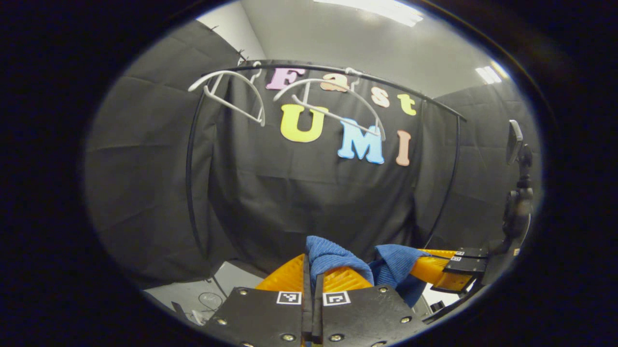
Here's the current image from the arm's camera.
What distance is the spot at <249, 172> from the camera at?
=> approx. 938 mm
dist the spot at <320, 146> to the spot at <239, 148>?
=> approx. 530 mm
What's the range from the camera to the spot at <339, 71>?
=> approx. 334 mm
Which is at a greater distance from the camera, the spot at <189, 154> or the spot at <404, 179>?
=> the spot at <404, 179>
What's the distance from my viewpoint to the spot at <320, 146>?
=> approx. 955 mm
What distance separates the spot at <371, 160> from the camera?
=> approx. 973 mm
